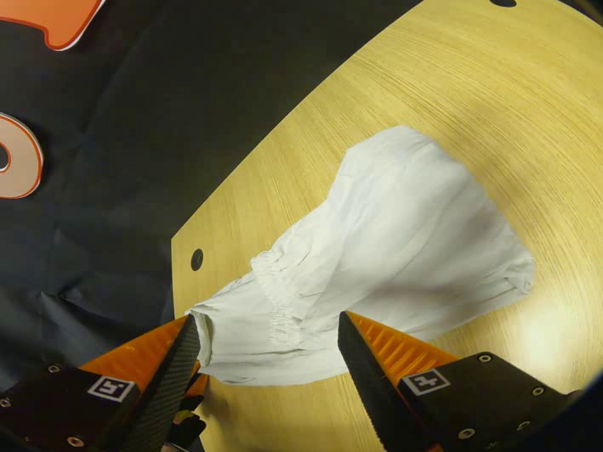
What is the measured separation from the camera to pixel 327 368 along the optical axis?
0.867ft

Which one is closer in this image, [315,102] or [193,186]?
[315,102]

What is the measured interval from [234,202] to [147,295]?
0.47 m

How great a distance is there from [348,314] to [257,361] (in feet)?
0.76

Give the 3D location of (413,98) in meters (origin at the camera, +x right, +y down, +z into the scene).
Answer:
(0.156, -0.184, 0.301)

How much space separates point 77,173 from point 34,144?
119 millimetres

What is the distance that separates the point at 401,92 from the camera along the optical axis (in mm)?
316

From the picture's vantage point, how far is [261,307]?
1.109ft

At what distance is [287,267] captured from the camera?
341mm

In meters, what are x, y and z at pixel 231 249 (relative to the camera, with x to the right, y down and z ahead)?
(-0.121, 0.048, 0.466)

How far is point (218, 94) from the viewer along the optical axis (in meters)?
0.38

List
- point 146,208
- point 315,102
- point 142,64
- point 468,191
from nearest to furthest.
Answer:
1. point 468,191
2. point 142,64
3. point 315,102
4. point 146,208

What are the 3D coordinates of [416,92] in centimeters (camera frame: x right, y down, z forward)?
(16.1, -19.4, 29.9)

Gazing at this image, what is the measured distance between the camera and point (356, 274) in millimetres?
266

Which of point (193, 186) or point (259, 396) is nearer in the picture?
point (259, 396)

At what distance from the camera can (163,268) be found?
69.6cm

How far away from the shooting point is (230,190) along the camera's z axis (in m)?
0.53

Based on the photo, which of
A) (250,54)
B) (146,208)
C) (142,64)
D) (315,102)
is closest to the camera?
(142,64)

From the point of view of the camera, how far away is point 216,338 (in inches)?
14.89

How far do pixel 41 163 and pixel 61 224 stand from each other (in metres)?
0.22

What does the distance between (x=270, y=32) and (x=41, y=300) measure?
0.90 metres

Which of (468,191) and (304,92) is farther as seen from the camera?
(304,92)

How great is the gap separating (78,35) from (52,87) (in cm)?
10.7
